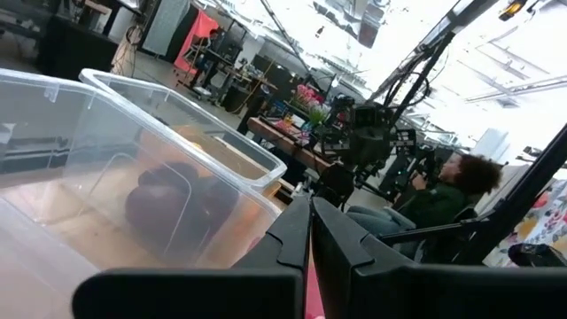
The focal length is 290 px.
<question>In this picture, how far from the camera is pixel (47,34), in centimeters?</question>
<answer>The estimated depth of pixel (47,34) from the camera is 277.3 cm.</answer>
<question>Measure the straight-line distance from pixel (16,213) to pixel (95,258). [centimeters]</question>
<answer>Measured in 3D, the distance from pixel (16,213) to pixel (95,258) is 21.7 cm.</answer>
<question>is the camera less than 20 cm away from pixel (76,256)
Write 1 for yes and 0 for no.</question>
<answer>1</answer>
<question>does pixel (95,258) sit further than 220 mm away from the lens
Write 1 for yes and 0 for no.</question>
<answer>1</answer>
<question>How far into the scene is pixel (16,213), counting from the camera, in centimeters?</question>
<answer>The camera sees pixel (16,213) at a depth of 11.4 cm.</answer>
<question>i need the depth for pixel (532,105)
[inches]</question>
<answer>Pixel (532,105) lies at roughly 157.3 in from the camera.</answer>
